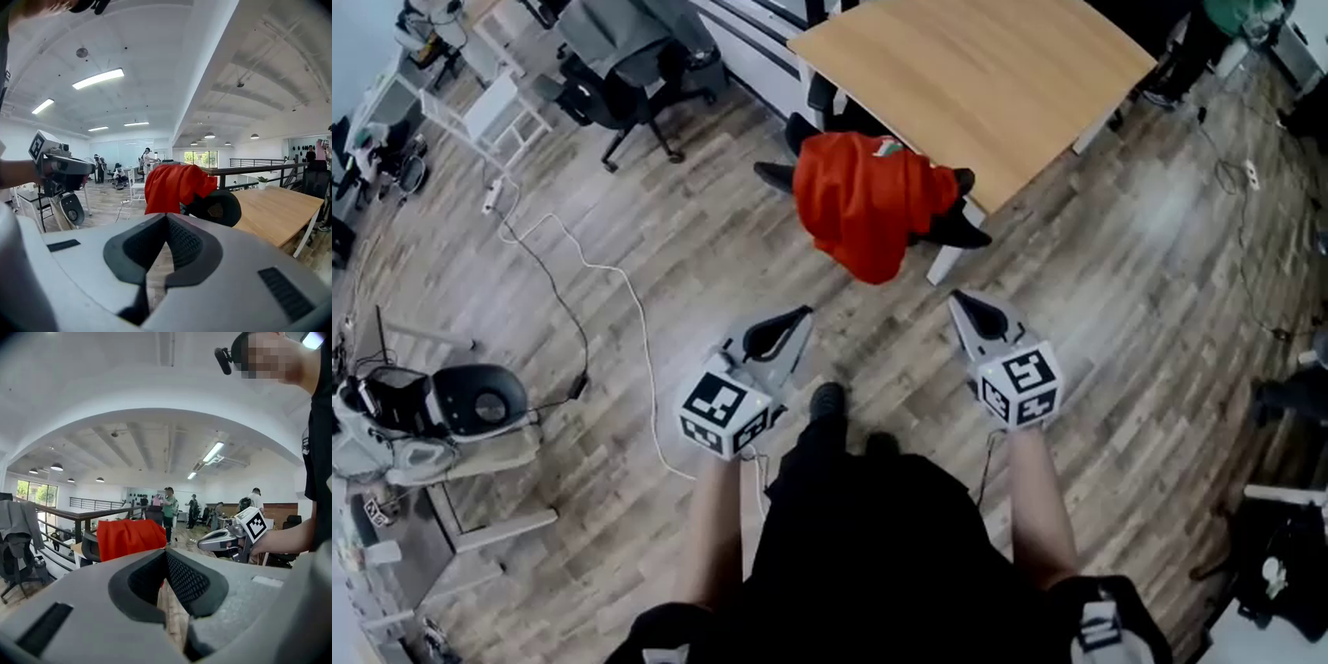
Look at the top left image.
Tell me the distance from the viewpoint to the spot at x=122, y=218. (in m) 1.86 m
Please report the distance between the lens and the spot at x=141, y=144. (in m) 5.88 m
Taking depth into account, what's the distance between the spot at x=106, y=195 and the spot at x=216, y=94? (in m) 5.78 m
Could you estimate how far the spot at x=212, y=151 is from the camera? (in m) 6.41 m
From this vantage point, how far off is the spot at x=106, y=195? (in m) 3.14 m
